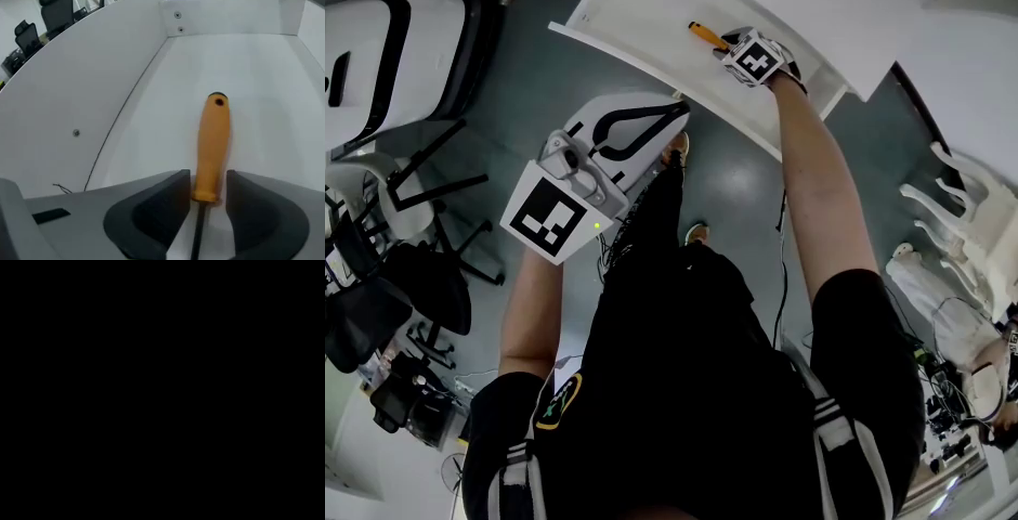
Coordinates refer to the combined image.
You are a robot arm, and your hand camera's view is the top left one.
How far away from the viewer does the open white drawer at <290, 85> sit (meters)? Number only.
0.12
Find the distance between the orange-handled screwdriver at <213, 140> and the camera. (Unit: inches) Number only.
5
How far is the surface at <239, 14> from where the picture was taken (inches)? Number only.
7
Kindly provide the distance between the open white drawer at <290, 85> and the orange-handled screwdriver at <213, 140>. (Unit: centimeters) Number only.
12
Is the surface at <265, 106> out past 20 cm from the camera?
no
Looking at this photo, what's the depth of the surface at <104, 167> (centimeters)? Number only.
16
